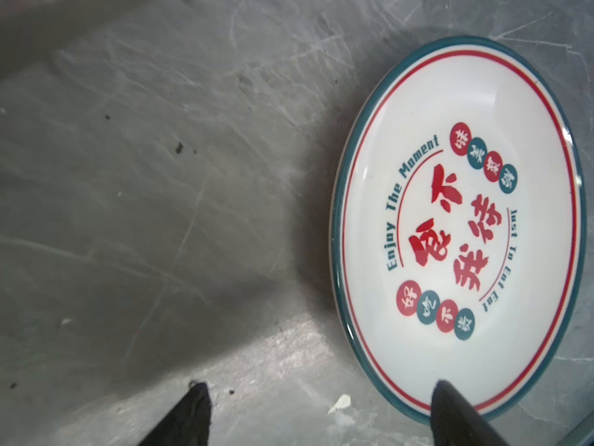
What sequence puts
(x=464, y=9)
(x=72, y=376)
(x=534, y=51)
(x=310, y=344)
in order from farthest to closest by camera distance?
(x=534, y=51) → (x=464, y=9) → (x=310, y=344) → (x=72, y=376)

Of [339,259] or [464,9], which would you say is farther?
[464,9]

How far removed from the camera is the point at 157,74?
126 mm

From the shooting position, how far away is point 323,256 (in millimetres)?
152

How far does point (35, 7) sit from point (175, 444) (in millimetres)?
139

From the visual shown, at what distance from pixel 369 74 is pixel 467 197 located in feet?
0.29

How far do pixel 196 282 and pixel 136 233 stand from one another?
0.097 feet

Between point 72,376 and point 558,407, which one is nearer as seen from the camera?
point 72,376

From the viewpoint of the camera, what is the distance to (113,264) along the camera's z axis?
0.12 m

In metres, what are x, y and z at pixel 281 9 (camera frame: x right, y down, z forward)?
(-0.007, -0.093, 0.143)

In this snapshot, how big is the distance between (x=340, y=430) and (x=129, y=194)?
147 millimetres

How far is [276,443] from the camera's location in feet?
0.48

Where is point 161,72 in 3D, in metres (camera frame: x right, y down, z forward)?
(-0.053, -0.056, 0.127)

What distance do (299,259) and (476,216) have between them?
4.61 inches

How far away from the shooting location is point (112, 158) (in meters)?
0.12

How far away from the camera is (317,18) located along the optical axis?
0.489ft

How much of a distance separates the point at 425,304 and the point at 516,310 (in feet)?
0.25

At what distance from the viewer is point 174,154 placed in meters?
0.13

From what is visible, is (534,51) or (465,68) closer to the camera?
(465,68)

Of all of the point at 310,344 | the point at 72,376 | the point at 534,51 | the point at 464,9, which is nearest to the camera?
the point at 72,376

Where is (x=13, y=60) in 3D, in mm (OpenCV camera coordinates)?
(-95, -51, 112)

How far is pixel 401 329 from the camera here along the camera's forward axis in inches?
6.33

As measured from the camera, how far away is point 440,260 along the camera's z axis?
0.561ft
